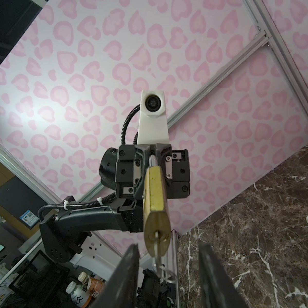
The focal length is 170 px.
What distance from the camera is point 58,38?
63.7 centimetres

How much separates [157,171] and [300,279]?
45.9 cm

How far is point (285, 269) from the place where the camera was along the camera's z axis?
383mm

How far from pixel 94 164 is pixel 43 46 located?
0.439m

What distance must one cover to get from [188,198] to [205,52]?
0.561 meters

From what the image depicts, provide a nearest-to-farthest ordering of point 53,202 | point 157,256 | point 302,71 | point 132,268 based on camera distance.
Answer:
point 132,268
point 157,256
point 302,71
point 53,202

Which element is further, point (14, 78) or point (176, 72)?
point (14, 78)

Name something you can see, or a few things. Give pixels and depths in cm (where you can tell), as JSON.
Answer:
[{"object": "wire ring", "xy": [169, 274]}, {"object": "key", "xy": [156, 249], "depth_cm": 11.3}, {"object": "padlock", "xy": [156, 203], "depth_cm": 10.2}]

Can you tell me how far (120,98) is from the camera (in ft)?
2.223

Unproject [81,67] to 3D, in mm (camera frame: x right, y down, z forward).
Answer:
(-261, -298, 657)

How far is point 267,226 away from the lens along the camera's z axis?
1.597 ft

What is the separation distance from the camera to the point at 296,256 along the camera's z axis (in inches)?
15.05

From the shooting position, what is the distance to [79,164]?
0.762 metres

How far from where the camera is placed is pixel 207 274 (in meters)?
0.069

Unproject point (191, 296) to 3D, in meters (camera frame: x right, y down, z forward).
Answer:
(0.114, 0.403, 0.511)

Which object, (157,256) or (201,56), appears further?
(201,56)

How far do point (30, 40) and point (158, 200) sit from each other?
802 mm

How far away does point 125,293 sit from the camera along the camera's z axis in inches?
2.58
